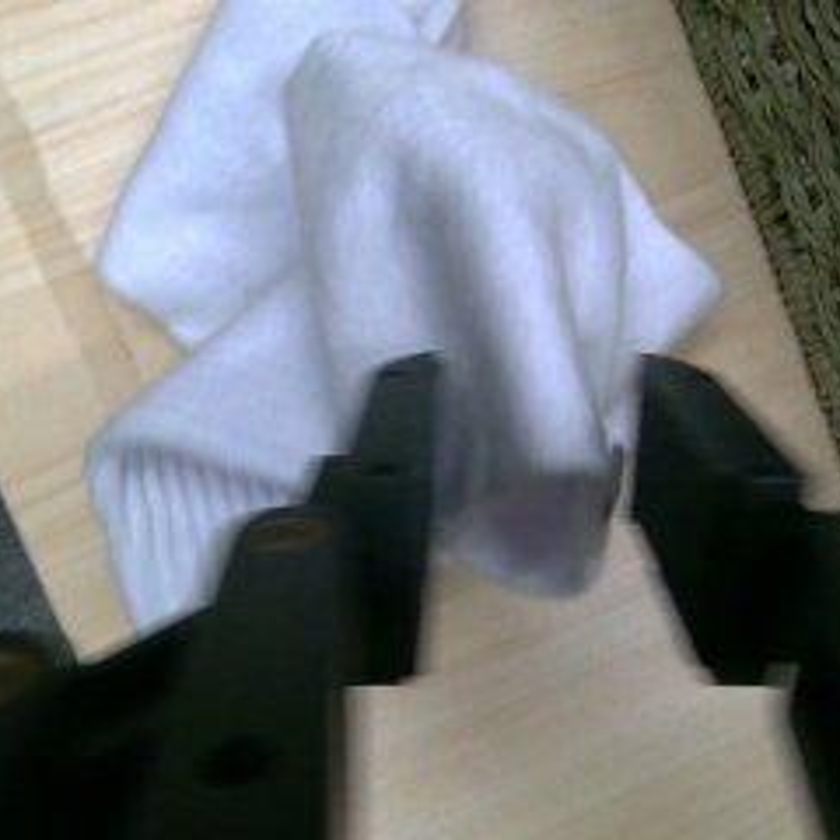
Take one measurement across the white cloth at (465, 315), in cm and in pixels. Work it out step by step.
Real size: about 11.2 cm
Edge pixels: (155, 315), (698, 315)
Size in pixels = 698 - 155 = 543 px
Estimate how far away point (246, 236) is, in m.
0.154
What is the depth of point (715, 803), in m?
0.179
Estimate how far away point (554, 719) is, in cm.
17.5
